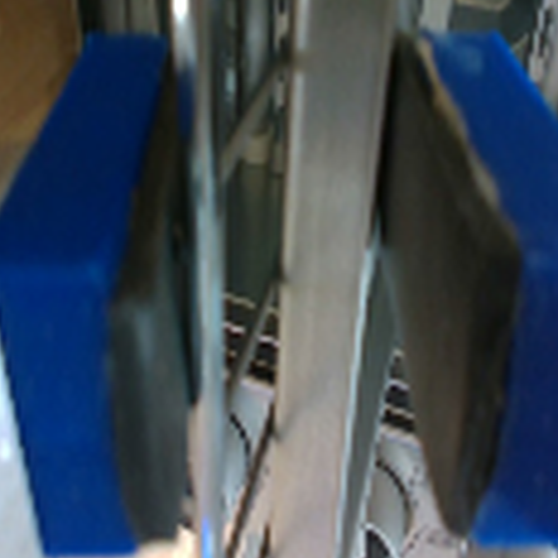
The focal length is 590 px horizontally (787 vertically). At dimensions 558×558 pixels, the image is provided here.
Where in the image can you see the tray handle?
[348,257]

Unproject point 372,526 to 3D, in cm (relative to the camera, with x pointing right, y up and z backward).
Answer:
(3.5, -7.0, -22.6)

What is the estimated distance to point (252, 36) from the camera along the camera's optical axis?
0.929ft

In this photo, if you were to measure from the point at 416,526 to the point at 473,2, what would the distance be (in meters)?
0.273

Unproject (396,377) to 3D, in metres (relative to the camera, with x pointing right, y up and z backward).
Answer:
(0.045, -0.028, -0.229)

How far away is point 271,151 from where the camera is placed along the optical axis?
316mm

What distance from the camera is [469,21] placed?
1.315 feet

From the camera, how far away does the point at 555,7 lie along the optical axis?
0.835ft

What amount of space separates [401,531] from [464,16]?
0.904 feet

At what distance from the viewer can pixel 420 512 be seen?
23.8 centimetres

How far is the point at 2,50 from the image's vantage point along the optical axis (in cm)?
15.8

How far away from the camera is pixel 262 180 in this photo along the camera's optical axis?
31.5 centimetres

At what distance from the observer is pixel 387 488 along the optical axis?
232mm
